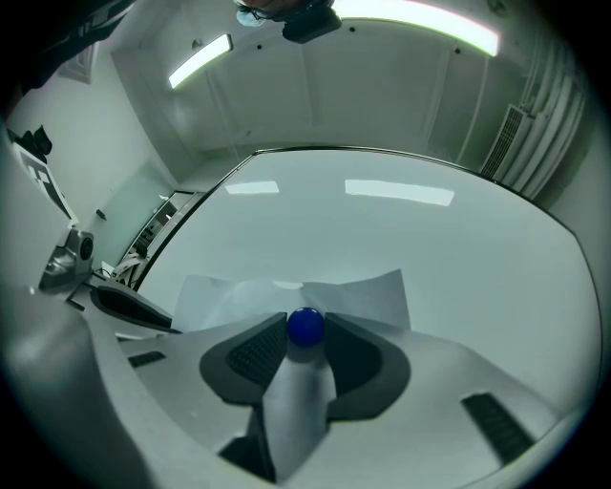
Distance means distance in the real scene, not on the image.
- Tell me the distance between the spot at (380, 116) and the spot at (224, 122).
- ~228.2 centimeters.
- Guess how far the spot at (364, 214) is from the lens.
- ~16.3 centimeters.
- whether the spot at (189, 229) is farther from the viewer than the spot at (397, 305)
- Yep.
